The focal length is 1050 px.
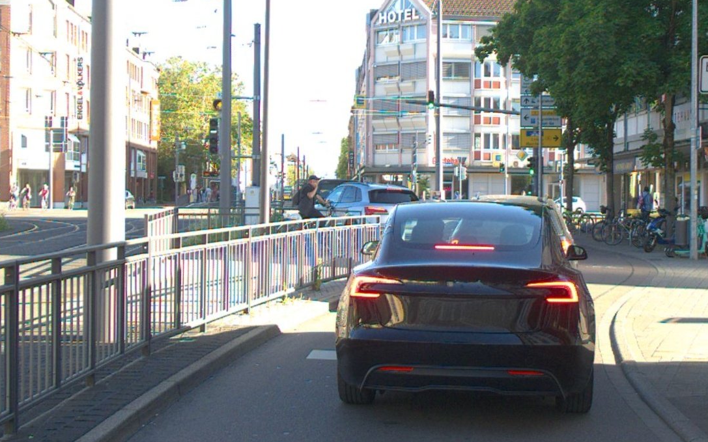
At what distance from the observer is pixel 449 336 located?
685cm

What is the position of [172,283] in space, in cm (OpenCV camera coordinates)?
(-162, 53, 947)

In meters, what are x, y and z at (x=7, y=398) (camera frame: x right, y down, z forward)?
(-2.29, 1.12, 7.09)

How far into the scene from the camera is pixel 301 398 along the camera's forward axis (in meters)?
7.82

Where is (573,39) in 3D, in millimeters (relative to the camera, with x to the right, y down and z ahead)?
(5911, -4669, 28011)

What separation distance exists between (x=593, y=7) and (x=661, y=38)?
8.78ft

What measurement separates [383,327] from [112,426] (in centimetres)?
179

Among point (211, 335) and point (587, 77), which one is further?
point (587, 77)

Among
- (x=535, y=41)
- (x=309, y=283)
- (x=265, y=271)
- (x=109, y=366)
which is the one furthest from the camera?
(x=535, y=41)

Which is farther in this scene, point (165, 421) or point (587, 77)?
point (587, 77)

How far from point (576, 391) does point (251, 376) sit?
288 cm

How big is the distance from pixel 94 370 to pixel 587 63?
73.9 feet

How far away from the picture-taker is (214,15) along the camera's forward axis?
28.4 metres

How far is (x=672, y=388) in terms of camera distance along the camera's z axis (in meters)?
8.22

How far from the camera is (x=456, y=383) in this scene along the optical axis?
6769 mm

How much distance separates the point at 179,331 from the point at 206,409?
218cm

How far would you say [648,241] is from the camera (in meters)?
29.0

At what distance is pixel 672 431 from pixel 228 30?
2059 centimetres

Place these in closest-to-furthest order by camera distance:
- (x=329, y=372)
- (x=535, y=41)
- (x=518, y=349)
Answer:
1. (x=518, y=349)
2. (x=329, y=372)
3. (x=535, y=41)

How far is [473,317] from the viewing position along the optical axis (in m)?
6.81

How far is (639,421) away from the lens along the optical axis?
7.16 metres

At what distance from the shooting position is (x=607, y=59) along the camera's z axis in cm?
2747

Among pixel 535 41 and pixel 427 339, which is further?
pixel 535 41
